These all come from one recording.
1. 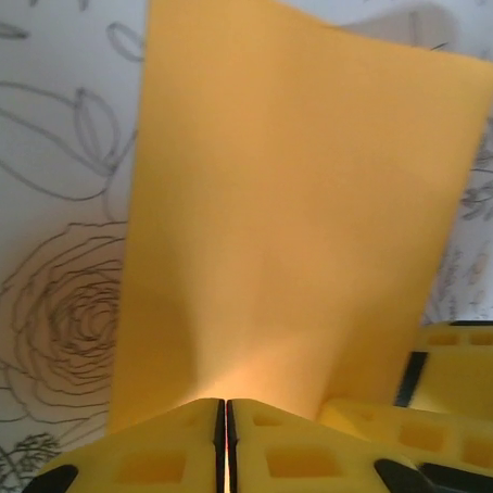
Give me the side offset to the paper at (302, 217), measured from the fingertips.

18mm right, approximately.

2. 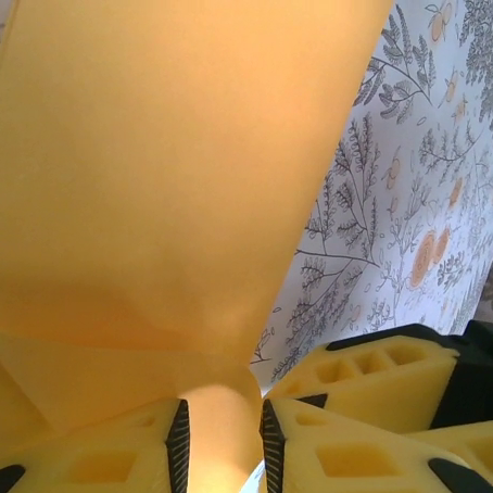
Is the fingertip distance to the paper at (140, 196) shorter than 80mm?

Yep.

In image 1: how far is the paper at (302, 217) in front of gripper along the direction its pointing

25mm from the fingertips.

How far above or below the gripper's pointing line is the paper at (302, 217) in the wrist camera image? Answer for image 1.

Jog 37mm up.

